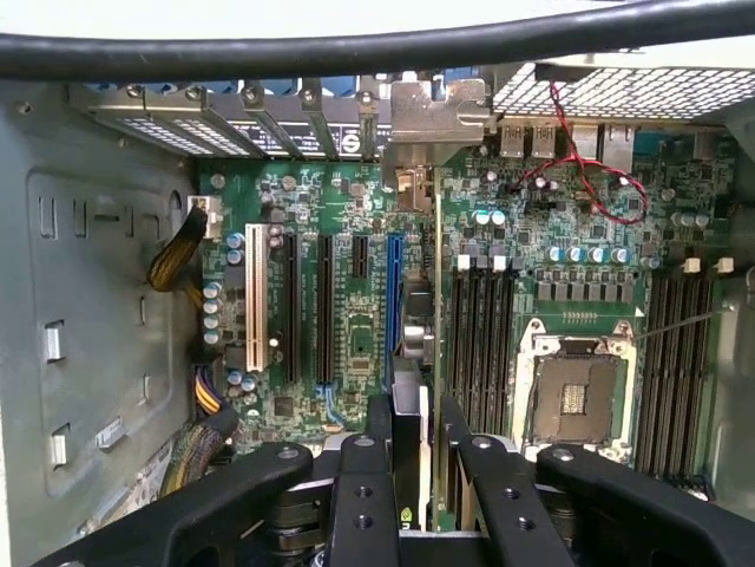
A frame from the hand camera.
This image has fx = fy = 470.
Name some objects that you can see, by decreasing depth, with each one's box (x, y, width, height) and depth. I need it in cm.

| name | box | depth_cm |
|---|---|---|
| black RAM slot | [636, 275, 77, 203] | 29.1 |
| CPU socket | [512, 319, 125, 143] | 29.1 |
| black PCIe slot | [462, 269, 18, 162] | 28.3 |
| green motherboard | [199, 133, 538, 330] | 27.9 |
| black PCIe slot | [448, 269, 19, 131] | 27.7 |
| black PCIe slot | [282, 234, 20, 149] | 27.4 |
| blue PCIe slot | [383, 234, 22, 155] | 27.3 |
| black PCIe slot | [316, 235, 19, 149] | 27.2 |
| black RAM slot | [352, 235, 16, 44] | 27.1 |
| white PCI slot | [245, 224, 23, 148] | 26.5 |
| black cable bundle | [147, 207, 61, 85] | 21.2 |
| black cable bundle | [159, 406, 79, 91] | 21.2 |

